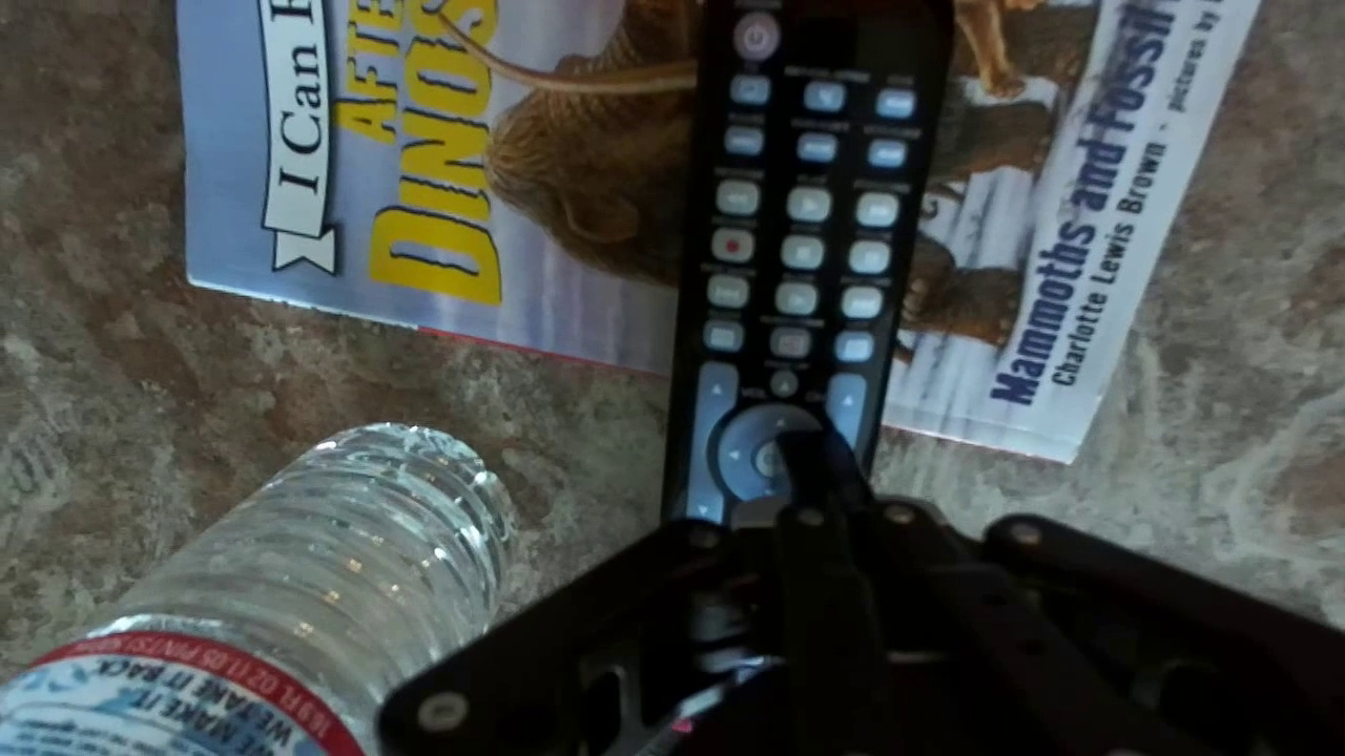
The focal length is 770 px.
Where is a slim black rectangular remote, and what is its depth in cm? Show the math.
Pixel: (799, 272)
Edges: (684, 249), (908, 270)
Apparent size = √((908 - 684)² + (270 - 249)²) = 225 px
Actual size ≈ 4.7 cm
Distance = focal length × actual size / apparent size = 770 × 4.7 / 225 = 16.1 cm
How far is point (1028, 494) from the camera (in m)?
0.203
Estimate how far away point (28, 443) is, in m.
0.224
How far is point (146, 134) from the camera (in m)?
0.191
